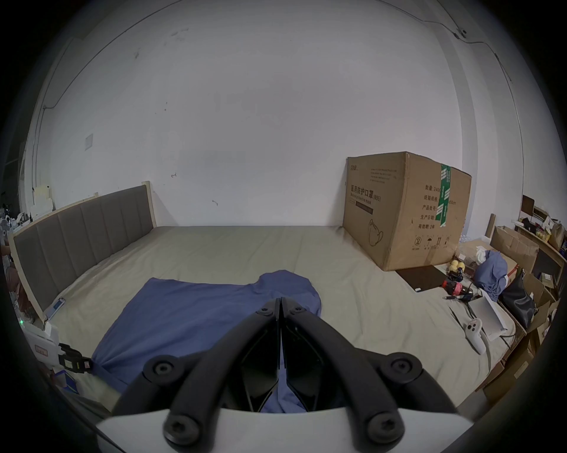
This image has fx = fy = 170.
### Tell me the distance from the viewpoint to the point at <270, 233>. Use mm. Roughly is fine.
Roughly 1027 mm from the viewpoint.

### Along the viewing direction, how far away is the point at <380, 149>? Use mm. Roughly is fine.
Depth: 1006 mm.

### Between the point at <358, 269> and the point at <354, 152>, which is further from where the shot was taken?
The point at <354, 152>, by depth.

